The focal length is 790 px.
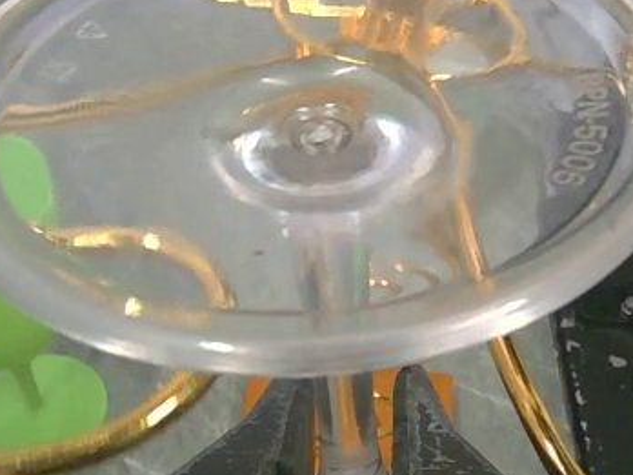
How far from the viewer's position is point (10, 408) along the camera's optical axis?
1.501 feet

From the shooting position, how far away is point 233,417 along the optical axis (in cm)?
46.0

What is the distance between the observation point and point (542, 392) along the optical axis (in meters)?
0.482

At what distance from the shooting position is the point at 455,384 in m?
0.483

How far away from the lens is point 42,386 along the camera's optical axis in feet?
1.538

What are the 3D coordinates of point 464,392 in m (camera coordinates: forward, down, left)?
(0.480, 0.097, -0.094)

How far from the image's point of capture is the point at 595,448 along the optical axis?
0.455m

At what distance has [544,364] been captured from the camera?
496 mm

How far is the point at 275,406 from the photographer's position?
0.118 m

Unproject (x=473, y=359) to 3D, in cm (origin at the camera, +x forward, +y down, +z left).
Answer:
(49.7, 7.9, -10.3)

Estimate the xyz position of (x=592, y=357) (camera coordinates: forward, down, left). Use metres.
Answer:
(0.501, 0.080, -0.183)

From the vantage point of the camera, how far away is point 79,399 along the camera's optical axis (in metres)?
0.464
